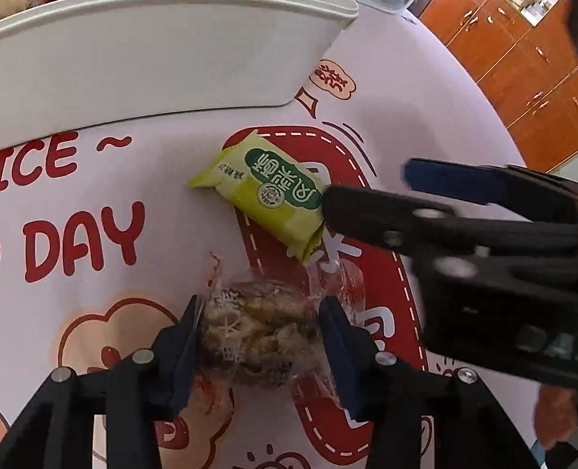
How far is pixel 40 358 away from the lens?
84mm

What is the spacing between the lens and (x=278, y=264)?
0.145m

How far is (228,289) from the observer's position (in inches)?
4.29

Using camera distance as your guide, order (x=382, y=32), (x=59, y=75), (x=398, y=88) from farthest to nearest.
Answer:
(x=382, y=32) > (x=398, y=88) > (x=59, y=75)

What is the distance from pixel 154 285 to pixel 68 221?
57mm

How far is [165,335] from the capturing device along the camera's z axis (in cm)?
8.5

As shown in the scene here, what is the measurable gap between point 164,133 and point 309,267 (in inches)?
4.41

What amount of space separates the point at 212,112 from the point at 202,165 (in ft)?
0.138

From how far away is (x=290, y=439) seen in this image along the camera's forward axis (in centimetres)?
11.4

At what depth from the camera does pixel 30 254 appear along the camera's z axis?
9.7cm

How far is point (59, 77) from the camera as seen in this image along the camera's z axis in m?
0.085

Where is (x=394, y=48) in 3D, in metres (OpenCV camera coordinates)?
(0.152, -0.253, 0.315)

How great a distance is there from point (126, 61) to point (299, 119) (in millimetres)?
121

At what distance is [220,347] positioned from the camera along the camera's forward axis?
0.097 m

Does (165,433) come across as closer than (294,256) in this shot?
Yes

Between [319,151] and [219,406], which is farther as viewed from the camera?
[319,151]

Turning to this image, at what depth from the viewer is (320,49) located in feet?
0.456

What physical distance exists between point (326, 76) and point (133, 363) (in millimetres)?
247

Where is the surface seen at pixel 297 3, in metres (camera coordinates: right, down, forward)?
(0.007, -0.105, 0.099)

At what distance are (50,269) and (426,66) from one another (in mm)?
474

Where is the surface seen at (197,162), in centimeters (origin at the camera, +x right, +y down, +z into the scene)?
(-5.0, -4.0, 14.9)

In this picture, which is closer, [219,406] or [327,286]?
[219,406]

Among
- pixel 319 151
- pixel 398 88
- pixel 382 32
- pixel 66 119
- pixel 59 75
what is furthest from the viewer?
pixel 382 32
